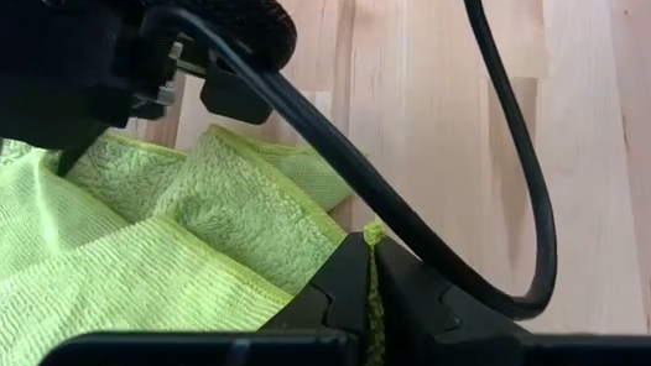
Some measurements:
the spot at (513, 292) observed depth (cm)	22
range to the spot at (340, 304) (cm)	7
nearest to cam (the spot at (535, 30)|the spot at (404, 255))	spot at (404, 255)
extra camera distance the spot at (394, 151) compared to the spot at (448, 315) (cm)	17
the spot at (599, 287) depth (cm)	22
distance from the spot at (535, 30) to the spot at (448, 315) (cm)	26
